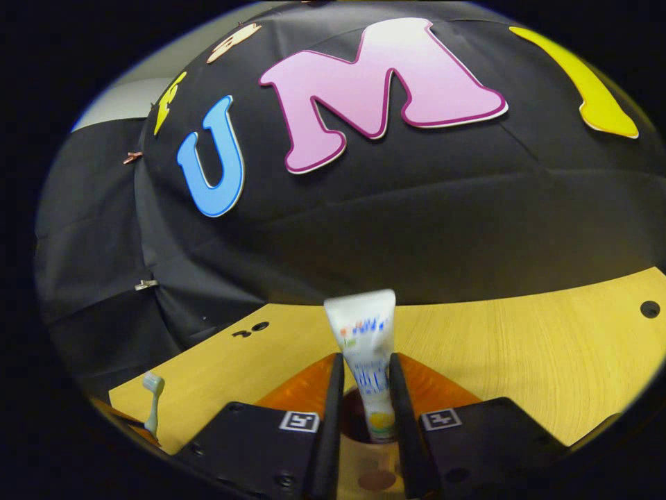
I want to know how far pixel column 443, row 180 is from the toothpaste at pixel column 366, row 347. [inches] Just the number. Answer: 10.1
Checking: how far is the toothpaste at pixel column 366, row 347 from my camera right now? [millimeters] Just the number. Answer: 117
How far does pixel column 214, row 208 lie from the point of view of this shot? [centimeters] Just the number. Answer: 50.8
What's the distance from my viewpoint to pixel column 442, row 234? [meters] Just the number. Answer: 0.298
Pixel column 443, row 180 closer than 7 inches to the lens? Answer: nope
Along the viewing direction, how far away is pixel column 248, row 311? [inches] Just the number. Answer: 28.4
